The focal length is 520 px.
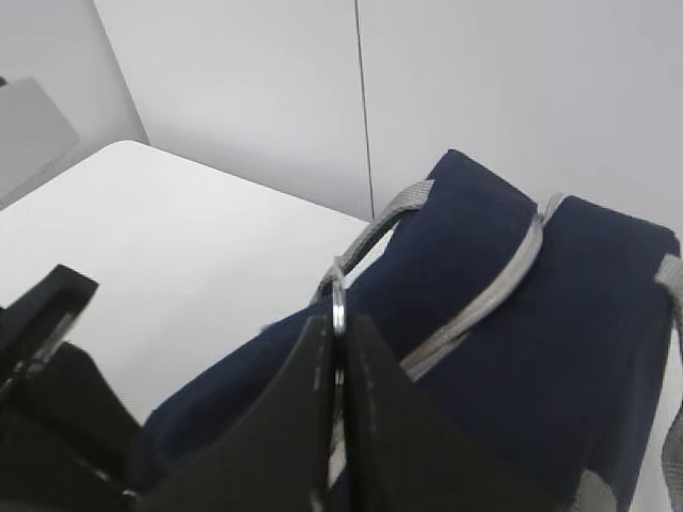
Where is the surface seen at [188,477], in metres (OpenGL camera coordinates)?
(-0.018, -0.029, -0.063)

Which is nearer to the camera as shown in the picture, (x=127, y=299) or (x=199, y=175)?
(x=127, y=299)

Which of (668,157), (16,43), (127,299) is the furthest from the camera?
(16,43)

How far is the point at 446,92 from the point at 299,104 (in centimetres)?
18.7

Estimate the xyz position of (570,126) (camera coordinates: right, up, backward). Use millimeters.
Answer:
(175, 85, -406)

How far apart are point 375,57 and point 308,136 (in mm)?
148

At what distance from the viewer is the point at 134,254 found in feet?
1.891

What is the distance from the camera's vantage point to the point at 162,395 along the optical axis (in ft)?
1.417

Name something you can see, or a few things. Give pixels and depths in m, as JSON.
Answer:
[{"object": "pale wall", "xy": [266, 97], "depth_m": 0.606}]

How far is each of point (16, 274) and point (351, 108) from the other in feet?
1.337

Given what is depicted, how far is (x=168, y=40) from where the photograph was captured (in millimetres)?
657

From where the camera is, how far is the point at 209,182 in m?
0.663

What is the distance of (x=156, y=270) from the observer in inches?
21.71

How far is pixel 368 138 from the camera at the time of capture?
545mm

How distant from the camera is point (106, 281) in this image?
1.801 feet

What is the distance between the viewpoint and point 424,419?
0.076 meters

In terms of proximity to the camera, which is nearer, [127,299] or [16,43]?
[127,299]
